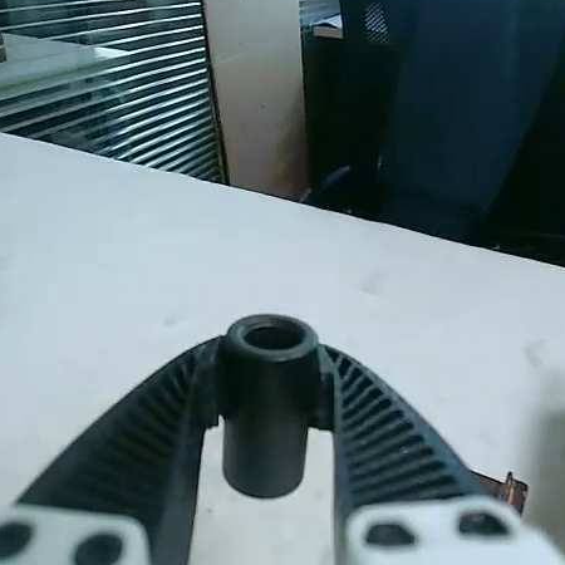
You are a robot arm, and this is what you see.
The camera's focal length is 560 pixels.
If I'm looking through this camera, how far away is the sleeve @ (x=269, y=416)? 12.1 cm
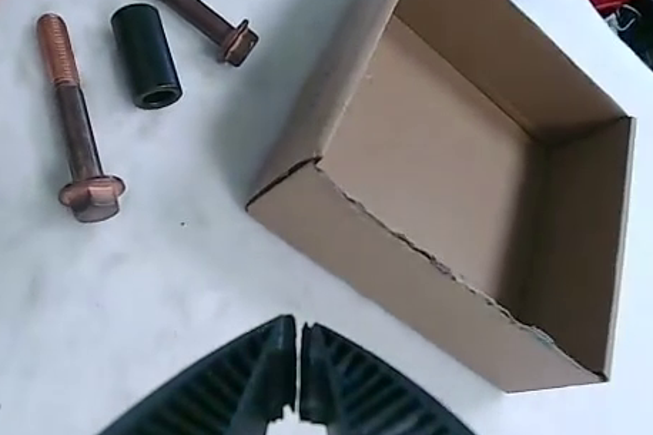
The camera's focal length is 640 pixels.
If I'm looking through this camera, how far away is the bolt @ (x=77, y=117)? 20.7 cm
